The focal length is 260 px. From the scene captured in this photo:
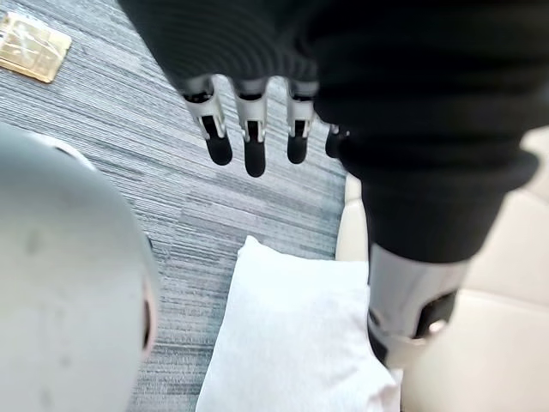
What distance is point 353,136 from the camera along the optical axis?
0.06 m

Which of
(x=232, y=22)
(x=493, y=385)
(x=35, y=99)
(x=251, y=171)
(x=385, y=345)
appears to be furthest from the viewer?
(x=35, y=99)

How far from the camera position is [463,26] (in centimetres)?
4.1

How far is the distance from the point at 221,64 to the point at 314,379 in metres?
0.41

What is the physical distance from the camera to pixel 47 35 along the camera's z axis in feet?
1.53

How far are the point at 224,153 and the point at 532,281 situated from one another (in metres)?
0.48

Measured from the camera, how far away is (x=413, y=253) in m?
0.07

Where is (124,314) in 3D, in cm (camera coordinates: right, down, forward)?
(-5.3, 3.4, 8.9)

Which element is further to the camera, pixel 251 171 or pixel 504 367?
pixel 504 367

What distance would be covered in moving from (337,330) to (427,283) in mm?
356

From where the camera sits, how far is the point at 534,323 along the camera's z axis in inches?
14.79

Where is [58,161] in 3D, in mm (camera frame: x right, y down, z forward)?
(-80, -19, 94)

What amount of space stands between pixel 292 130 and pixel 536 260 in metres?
0.47

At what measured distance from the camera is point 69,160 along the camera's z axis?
10.1 cm

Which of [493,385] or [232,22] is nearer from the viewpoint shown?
[232,22]

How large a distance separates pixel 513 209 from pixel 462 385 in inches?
10.59

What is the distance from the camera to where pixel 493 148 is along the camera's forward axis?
0.169ft

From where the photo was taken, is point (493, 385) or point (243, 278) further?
point (243, 278)

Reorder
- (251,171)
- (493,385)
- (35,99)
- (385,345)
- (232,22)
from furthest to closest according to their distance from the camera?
(35,99) → (493,385) → (251,171) → (385,345) → (232,22)

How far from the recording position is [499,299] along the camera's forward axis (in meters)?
0.37

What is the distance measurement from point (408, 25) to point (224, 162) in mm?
144

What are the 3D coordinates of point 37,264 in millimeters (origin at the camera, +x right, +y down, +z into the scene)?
(-67, 14, 72)

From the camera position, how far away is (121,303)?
0.09 metres
